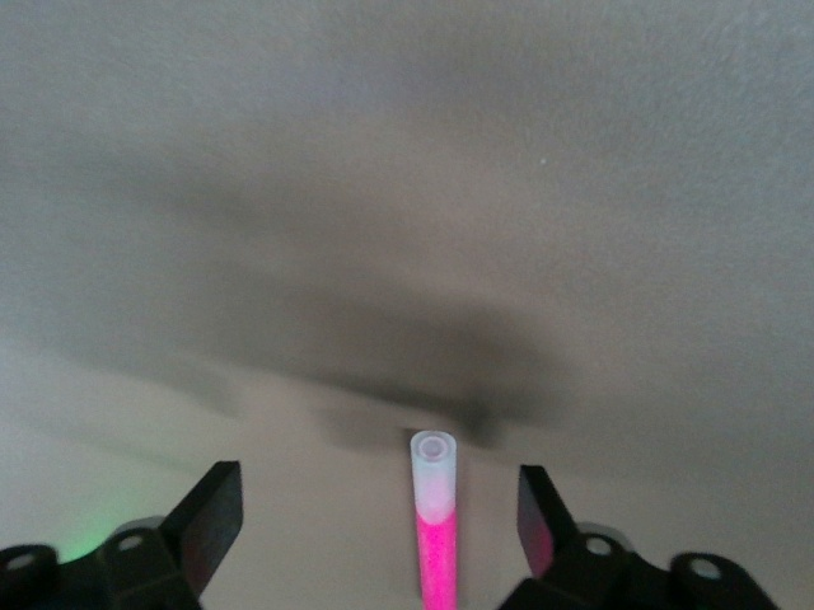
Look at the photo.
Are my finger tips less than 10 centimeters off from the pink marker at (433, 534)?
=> Yes.
